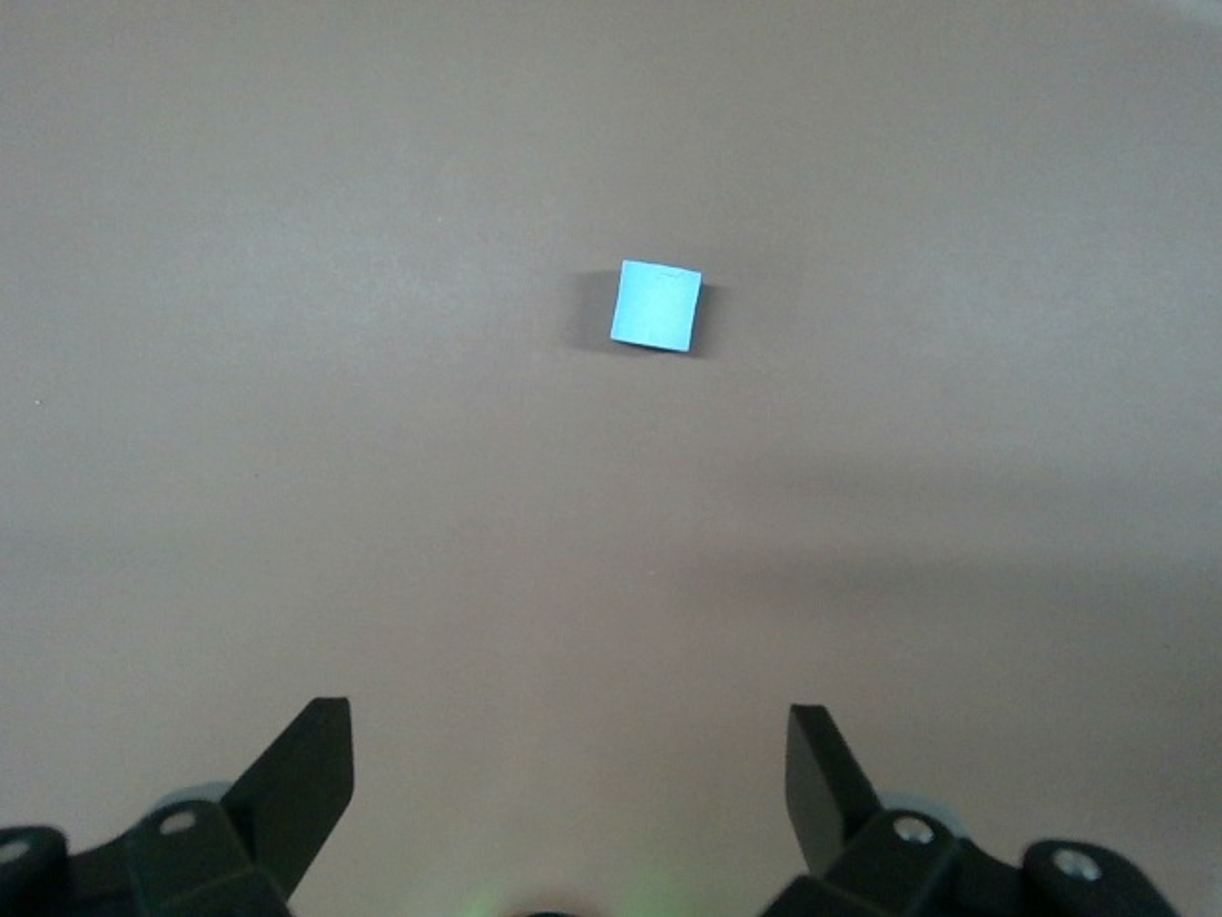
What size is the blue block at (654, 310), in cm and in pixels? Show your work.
True size ≈ 6.1 cm
Opposite edges: (649, 346), (662, 265)
Size in the image = √((662 − 649)² + (346 − 265)²) = 82 px
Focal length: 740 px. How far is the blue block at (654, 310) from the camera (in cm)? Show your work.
Depth = focal length × true size / size in the image = 740 × 6.1 / 82 = 55.0 cm
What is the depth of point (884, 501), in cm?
64.2
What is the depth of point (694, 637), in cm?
65.9
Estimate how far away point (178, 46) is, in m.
0.60
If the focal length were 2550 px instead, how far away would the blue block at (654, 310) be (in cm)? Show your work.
Depth = focal length × true size / size in the image = 2550 × 6.1 / 82 = 189.7 cm
